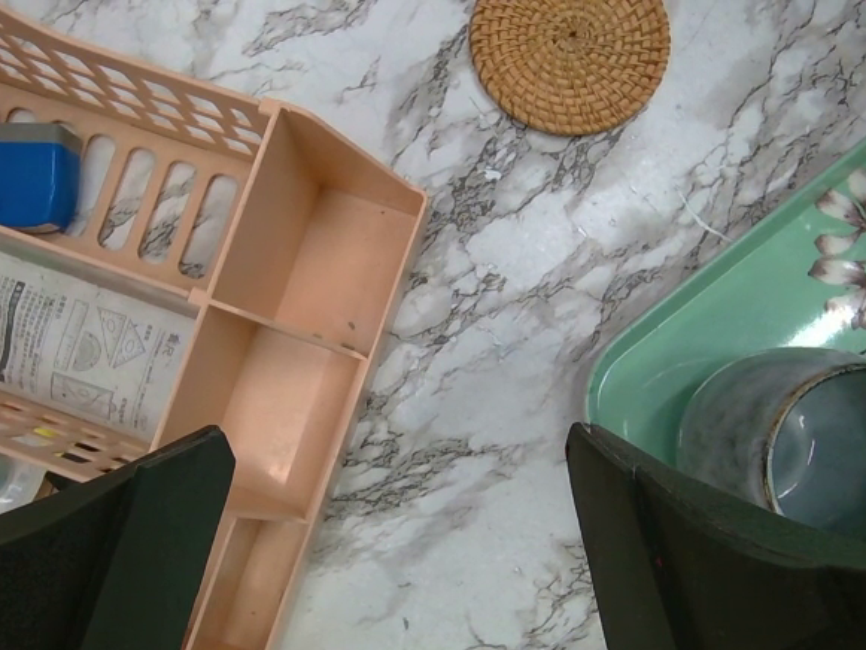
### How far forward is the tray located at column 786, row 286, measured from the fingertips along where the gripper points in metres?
~0.144 metres

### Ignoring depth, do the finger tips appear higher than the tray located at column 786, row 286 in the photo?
no

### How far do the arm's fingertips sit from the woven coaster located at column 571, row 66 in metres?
~0.257 metres

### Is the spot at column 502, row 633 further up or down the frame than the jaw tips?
down

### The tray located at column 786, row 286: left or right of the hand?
right

